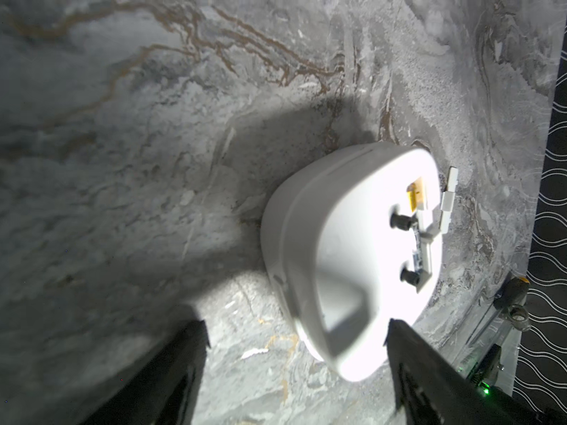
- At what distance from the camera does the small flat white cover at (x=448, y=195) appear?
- 20.3 centimetres
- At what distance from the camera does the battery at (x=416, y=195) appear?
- 10.4 centimetres
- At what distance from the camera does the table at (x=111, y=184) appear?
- 7.8 centimetres
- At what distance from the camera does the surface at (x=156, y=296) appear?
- 9.1 centimetres
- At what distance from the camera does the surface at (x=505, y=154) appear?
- 28.3 centimetres
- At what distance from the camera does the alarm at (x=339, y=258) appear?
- 8.2 centimetres
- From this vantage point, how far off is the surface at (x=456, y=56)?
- 17.8 centimetres
